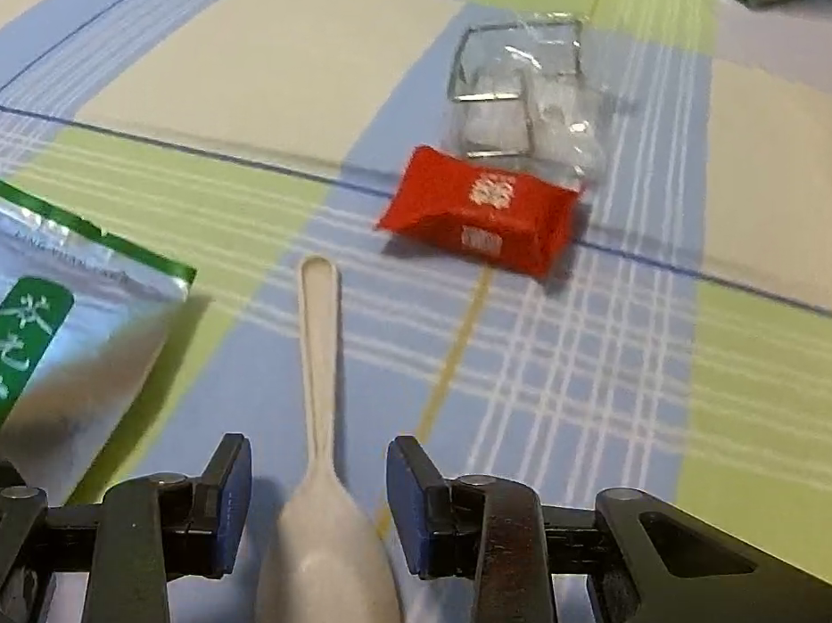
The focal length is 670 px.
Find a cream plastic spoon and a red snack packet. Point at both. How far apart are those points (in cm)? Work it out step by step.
Cream plastic spoon: pixel (325, 478), depth ≈ 16.2 cm
Red snack packet: pixel (481, 215), depth ≈ 21.5 cm
Gap across the image ≈ 8.8 cm
Depth gap = 21.5 − 16.2 = 5.3 cm
Distance = √(gap across the image² + depth gap²) = √(8.8² + 5.3²) = 10.3 cm
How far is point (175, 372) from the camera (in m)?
0.205
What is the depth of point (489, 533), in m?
0.080
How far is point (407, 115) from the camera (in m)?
0.285
